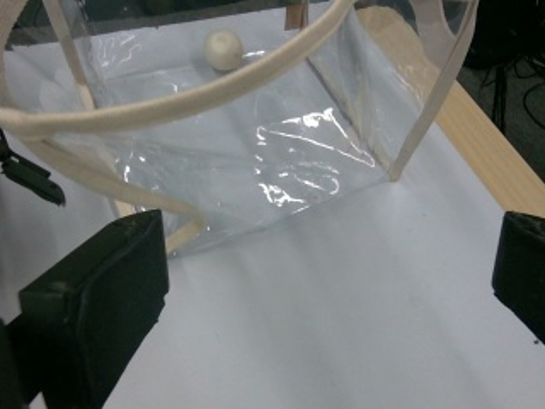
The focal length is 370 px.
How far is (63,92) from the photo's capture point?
0.363 m

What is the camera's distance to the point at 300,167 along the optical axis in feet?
1.160

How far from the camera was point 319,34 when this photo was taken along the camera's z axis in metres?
0.152

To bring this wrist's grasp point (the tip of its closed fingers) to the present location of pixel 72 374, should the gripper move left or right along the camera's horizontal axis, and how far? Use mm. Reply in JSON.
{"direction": "left", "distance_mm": 49}

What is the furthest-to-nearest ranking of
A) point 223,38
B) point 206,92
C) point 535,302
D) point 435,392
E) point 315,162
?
point 223,38, point 315,162, point 435,392, point 206,92, point 535,302

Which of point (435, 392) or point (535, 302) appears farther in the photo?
point (435, 392)

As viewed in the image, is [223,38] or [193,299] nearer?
[193,299]

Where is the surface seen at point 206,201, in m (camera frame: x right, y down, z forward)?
(-0.056, -0.002, 0.326)

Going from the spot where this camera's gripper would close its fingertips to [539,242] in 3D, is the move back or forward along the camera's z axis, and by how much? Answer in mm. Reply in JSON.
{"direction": "back", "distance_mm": 38}

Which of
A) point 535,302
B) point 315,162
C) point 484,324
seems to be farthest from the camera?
point 315,162

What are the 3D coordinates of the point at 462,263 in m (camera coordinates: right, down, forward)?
(0.172, 0.053, 0.322)

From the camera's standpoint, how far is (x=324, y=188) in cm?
34.6

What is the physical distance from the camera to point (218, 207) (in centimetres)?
32.5

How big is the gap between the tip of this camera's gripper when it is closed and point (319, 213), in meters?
0.222

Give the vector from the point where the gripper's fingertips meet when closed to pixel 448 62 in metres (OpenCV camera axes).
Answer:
(0.089, -0.092, 0.103)

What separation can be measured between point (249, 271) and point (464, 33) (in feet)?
0.720

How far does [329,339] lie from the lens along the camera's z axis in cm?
28.0

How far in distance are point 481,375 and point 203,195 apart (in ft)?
0.884

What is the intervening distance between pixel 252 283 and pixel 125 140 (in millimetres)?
177

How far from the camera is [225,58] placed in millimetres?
413

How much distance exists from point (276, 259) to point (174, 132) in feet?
0.519

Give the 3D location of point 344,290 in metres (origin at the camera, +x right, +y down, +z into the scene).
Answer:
(0.060, 0.070, 0.300)

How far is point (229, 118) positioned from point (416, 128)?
0.183 metres

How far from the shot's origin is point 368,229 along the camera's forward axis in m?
0.329

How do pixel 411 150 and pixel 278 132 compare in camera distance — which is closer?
pixel 411 150

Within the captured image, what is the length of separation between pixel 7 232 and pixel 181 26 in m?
0.277

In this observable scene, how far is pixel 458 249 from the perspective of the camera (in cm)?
32.8
